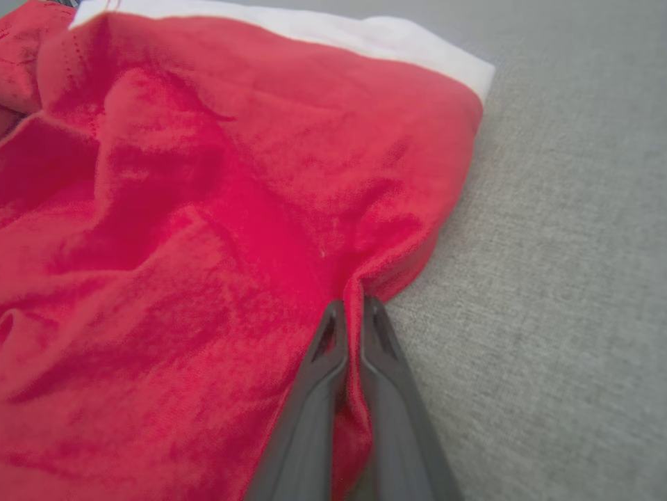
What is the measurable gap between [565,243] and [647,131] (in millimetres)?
53

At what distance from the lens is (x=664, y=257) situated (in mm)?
80

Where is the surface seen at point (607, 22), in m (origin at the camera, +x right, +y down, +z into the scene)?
(0.126, -0.105, 0.154)

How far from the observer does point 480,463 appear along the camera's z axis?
0.071 meters

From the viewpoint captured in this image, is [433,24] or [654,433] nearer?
[654,433]

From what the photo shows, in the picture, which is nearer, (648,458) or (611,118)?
(648,458)

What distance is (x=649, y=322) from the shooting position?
7.4 centimetres

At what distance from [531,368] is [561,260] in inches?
1.27

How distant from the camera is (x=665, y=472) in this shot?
0.057 meters

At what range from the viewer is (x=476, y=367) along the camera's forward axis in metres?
0.083

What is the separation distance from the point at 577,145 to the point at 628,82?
1.59 inches

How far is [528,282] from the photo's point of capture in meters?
0.091

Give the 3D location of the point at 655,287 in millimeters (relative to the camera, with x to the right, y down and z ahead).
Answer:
(78, 9, 77)

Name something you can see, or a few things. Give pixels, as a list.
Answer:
- folded red garment (183, 209)

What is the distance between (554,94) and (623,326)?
0.328 feet

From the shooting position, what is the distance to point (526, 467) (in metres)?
0.067

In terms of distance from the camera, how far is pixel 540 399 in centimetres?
7.3

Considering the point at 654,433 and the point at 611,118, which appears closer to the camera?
the point at 654,433
